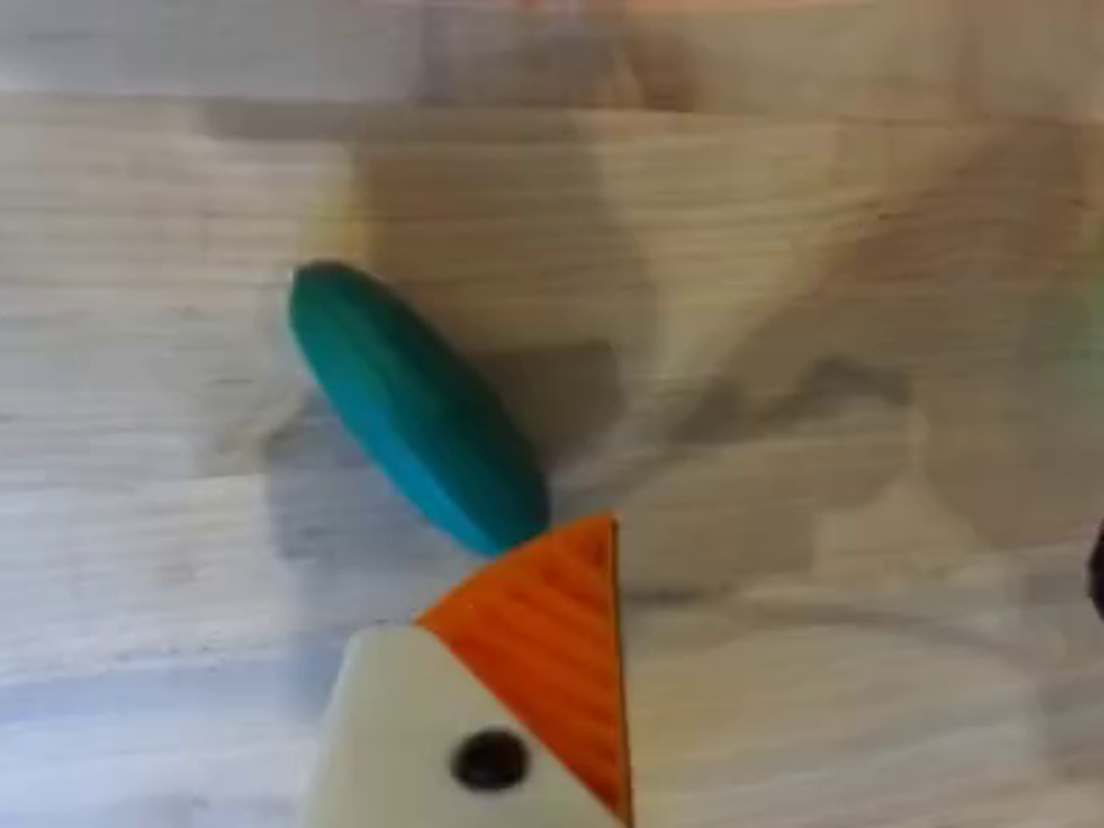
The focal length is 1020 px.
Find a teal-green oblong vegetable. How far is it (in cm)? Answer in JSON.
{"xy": [412, 401], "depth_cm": 24.5}
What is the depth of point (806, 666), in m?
0.343
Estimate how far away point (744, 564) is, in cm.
32.2
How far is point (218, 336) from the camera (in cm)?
25.4
